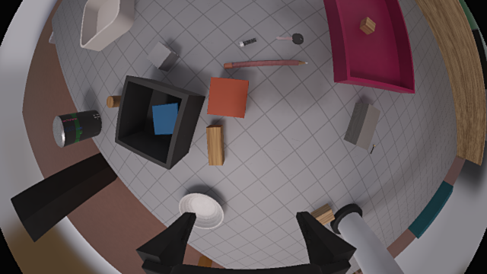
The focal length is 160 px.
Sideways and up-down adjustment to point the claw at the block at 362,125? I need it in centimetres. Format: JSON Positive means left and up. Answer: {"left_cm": -20.3, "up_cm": 4.8}
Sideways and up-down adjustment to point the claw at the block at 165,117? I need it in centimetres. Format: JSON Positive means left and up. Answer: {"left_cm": 12.3, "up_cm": 5.7}
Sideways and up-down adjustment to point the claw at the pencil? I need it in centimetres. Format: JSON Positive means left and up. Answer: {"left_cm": -2.8, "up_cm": 14.0}
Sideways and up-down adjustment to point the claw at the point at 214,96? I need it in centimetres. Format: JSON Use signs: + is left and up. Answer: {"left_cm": 4.4, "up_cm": 8.5}
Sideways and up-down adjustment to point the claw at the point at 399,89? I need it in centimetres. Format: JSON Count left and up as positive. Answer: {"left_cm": -30.7, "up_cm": 12.5}
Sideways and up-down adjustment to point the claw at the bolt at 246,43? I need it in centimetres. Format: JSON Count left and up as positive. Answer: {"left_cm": -0.2, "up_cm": 17.7}
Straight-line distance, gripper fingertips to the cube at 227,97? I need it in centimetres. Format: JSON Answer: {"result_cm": 15.8}
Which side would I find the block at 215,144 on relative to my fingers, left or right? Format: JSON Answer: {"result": "left"}
